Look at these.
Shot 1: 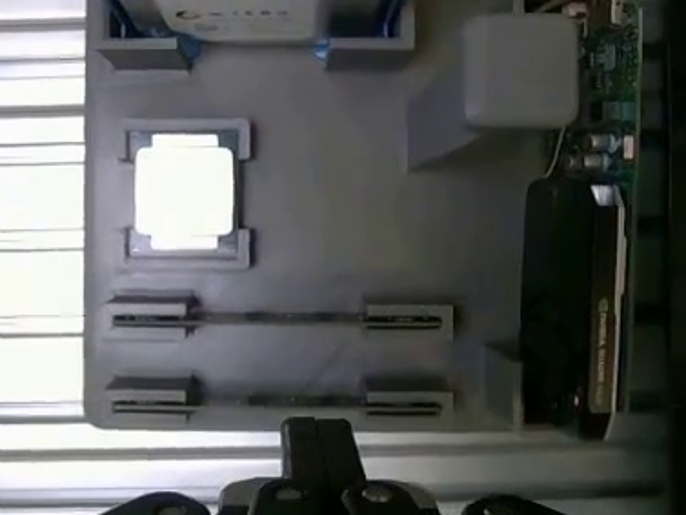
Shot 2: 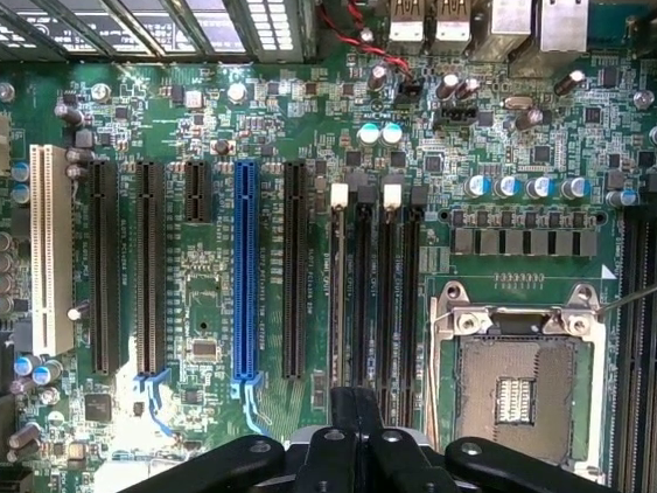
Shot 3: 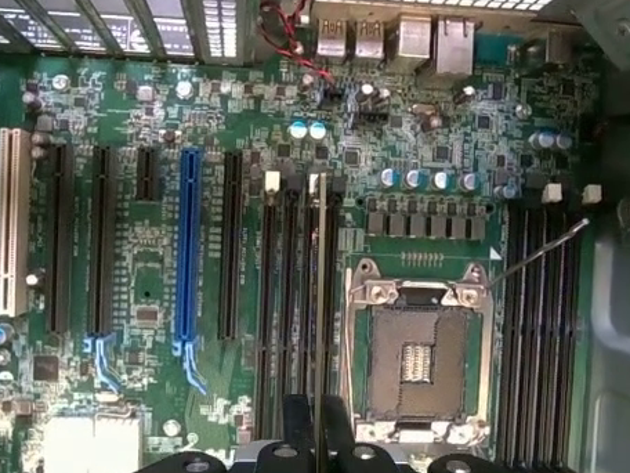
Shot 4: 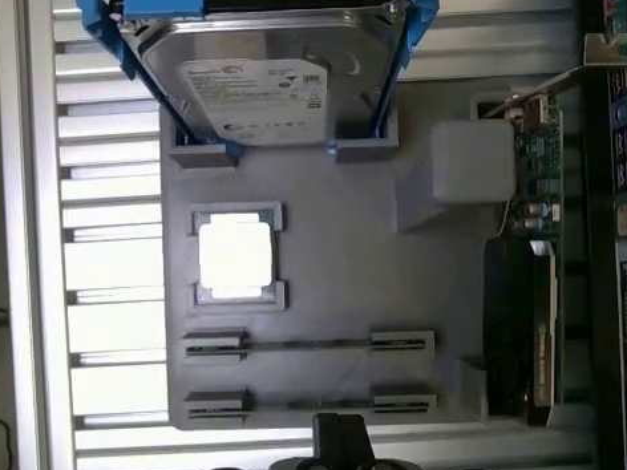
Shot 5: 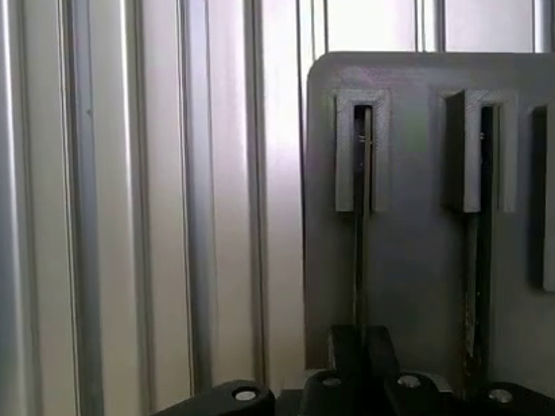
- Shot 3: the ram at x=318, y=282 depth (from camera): 267 mm
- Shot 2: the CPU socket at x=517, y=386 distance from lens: 196 mm
